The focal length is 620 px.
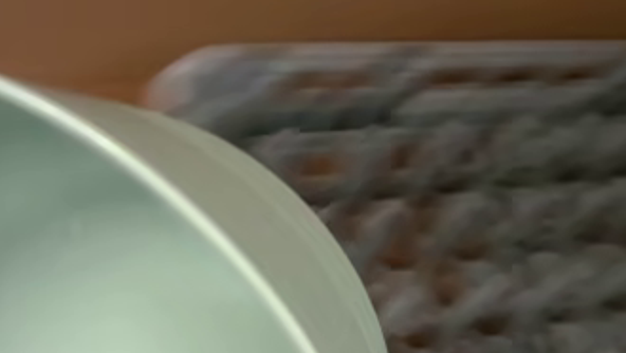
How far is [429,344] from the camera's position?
0.39 meters

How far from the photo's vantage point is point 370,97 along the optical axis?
1.414 feet

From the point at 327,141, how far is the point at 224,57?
0.10m

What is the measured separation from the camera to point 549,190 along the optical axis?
451mm

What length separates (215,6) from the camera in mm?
423

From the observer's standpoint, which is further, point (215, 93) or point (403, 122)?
point (403, 122)

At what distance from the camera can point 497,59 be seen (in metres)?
0.42

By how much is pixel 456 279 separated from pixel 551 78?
0.17 metres

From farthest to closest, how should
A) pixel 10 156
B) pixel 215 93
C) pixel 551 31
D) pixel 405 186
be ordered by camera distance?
pixel 551 31 > pixel 405 186 > pixel 215 93 > pixel 10 156

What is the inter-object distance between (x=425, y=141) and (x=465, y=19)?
9.9 centimetres

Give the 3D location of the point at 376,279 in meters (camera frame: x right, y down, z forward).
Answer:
(0.043, 0.068, 0.401)

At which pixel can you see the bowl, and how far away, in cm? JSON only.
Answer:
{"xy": [33, 319], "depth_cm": 13.6}

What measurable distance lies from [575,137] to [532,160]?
43 millimetres

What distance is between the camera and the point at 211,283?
128mm

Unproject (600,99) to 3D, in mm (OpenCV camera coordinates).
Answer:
(230, -62, 470)

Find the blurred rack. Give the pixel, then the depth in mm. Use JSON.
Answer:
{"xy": [617, 226], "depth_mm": 442}

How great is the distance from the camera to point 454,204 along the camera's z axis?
0.43m

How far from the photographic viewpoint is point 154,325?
0.13 metres

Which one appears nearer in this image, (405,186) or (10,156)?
(10,156)
